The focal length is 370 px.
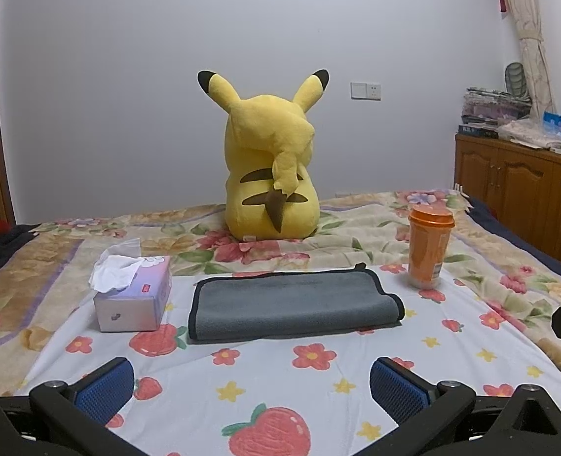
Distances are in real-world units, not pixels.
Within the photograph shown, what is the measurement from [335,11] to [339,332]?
1.798m

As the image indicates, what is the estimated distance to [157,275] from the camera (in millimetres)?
527

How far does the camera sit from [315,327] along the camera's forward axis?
478mm

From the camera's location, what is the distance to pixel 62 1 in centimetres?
141.8

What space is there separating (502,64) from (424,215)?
6.763ft

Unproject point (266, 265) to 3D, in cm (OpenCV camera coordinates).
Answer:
(-2.9, 7.6, 74.2)

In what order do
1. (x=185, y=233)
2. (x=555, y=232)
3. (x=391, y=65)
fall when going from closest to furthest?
(x=185, y=233), (x=555, y=232), (x=391, y=65)

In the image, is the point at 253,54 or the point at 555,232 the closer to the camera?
the point at 555,232

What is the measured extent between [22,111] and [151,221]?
1.276m

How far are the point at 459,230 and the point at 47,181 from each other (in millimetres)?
1924

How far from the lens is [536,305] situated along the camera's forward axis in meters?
0.571

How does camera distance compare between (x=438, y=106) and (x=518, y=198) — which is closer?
(x=518, y=198)

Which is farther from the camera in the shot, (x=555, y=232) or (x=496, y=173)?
(x=496, y=173)

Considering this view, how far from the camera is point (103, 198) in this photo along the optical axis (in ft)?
5.831

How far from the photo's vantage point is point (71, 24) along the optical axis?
4.825 ft

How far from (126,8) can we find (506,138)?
2019mm

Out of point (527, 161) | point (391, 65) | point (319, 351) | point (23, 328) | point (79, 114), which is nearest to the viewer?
point (319, 351)

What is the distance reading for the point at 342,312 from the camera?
492 millimetres

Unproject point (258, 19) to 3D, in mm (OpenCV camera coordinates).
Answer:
(-91, -1073, 1654)

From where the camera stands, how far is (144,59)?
1.615 meters

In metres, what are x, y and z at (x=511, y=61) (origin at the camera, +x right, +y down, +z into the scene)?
(1.450, -1.091, 1.792)

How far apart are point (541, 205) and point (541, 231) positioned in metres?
0.119

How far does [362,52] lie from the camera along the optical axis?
1783mm
